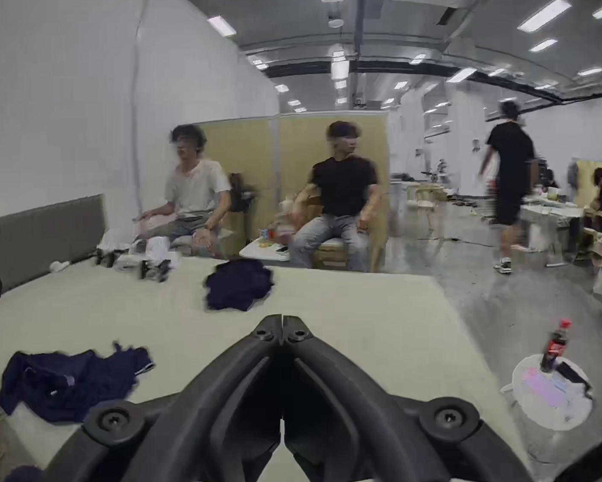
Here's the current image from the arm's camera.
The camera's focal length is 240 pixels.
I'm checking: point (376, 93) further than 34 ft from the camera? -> no
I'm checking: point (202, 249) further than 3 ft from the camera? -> yes
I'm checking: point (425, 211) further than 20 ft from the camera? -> no
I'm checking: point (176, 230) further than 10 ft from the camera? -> no
